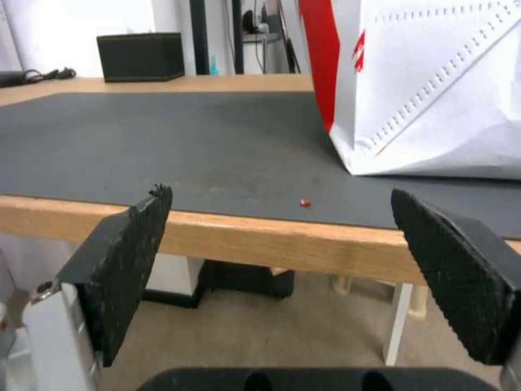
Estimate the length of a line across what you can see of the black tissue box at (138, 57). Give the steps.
True span ≈ 22.8 cm
Opposite edges: (100, 59), (182, 55)
Span in the image = √((182 - 100)² + (59 - 55)²) = 82 px
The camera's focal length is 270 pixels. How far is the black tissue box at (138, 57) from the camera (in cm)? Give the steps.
Depth = focal length × true span / span in the image = 270 × 22.8 / 82 = 75.1 cm
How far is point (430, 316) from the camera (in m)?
1.087
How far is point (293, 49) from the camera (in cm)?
286.3
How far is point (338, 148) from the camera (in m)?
0.267
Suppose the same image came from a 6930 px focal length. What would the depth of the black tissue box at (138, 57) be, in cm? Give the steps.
Depth = focal length × true span / span in the image = 6930 × 22.8 / 82 = 1926.9 cm
